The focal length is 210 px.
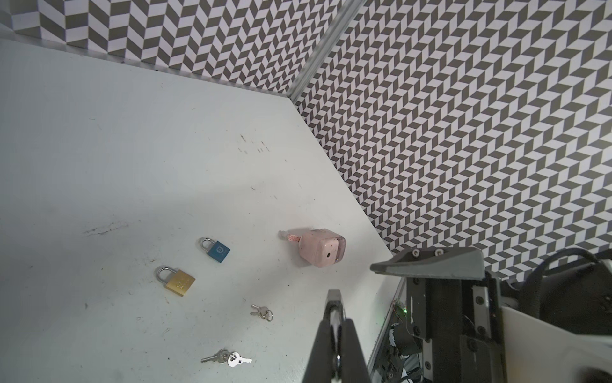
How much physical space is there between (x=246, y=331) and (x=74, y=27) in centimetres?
51.7

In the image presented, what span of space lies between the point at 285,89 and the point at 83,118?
58.3 centimetres

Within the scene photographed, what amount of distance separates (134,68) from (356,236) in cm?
58.9

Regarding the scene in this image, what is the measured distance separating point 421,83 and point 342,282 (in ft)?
1.857

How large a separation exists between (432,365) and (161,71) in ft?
2.174

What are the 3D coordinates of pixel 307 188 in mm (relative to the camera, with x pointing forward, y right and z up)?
(580, -61, 54)

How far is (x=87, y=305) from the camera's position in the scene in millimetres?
222

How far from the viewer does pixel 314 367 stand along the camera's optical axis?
0.226 feet

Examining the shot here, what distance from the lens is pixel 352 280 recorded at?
0.529 metres

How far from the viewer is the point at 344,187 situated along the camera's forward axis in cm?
73.0

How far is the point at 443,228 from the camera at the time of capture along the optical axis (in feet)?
2.323

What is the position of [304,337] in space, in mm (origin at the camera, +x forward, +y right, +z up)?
(370, -46, -205)

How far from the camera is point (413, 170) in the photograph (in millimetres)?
699

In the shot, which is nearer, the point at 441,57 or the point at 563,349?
the point at 563,349

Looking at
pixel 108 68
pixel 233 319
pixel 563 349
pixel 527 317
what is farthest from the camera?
pixel 108 68

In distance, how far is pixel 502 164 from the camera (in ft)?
1.920

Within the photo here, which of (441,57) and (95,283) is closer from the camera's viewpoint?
(95,283)

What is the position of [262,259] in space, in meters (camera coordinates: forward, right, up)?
(0.386, -0.123, -0.083)

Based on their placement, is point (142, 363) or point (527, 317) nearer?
point (527, 317)

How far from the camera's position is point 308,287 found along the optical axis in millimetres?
427

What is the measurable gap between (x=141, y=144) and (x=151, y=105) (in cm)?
9.2

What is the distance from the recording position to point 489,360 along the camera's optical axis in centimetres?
14.2

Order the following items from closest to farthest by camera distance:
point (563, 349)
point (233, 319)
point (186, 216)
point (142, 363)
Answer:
1. point (563, 349)
2. point (142, 363)
3. point (233, 319)
4. point (186, 216)
